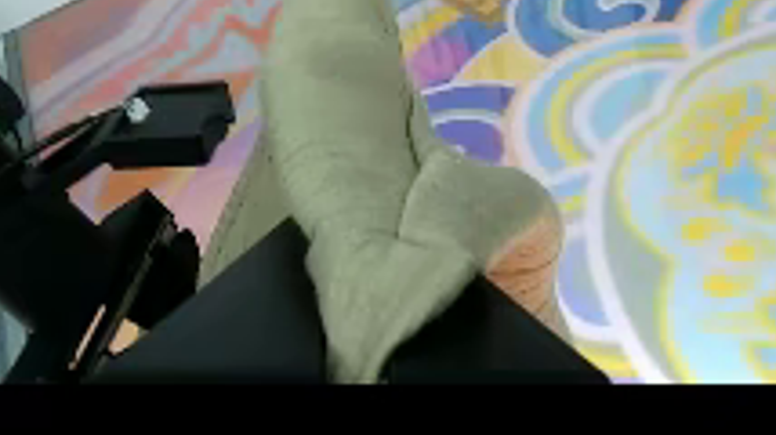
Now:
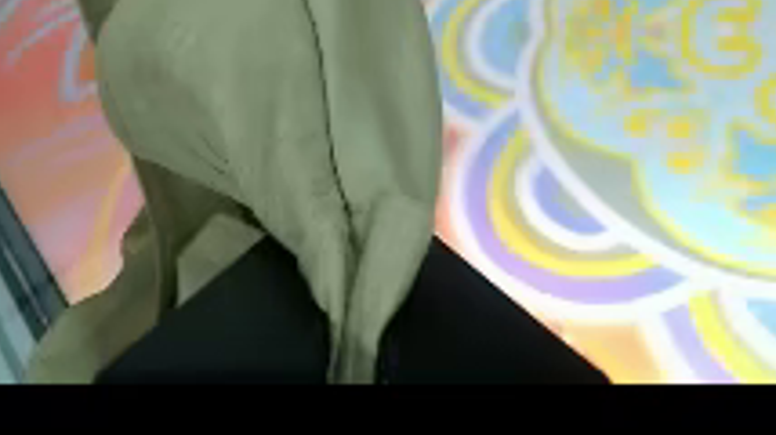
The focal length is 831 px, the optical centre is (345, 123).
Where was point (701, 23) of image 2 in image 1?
out of view
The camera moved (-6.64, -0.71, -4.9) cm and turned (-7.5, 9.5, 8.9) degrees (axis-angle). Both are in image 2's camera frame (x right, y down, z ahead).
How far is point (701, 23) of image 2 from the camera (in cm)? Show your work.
Match in image 1: out of view, so can't triangulate
Depth by eye ≈ 59.8 cm
